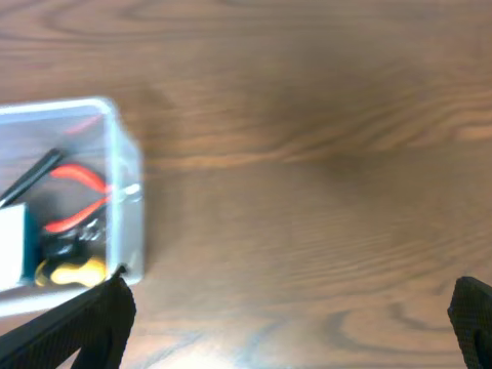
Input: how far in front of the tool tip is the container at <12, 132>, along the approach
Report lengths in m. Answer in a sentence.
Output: The gripper's remaining advance to be level with the container at <12, 132> is 0.257 m.
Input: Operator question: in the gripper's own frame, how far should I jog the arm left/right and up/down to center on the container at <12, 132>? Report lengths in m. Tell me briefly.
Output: Shift 0.287 m to the left and 0.023 m down.
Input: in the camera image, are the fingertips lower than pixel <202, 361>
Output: No.
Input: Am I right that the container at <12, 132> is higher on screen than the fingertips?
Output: Yes.
